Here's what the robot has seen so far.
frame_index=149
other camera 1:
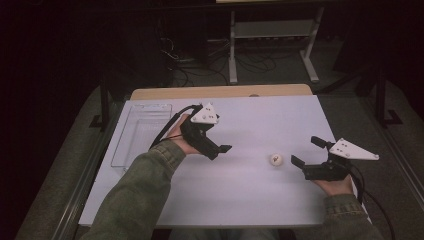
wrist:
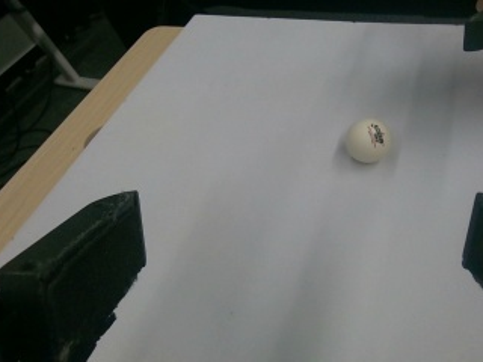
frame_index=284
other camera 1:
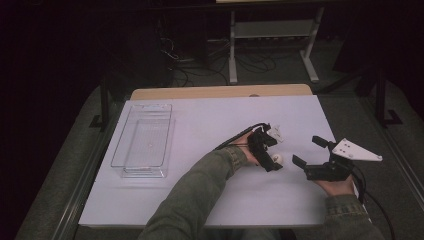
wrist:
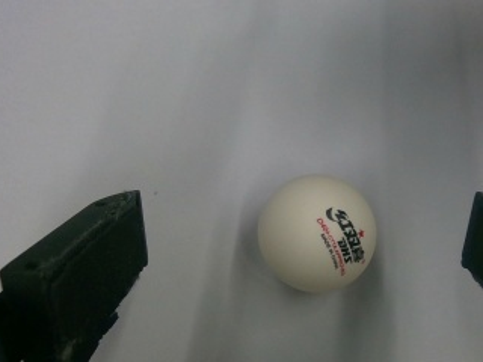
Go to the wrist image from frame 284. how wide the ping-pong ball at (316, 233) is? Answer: 3.5 cm
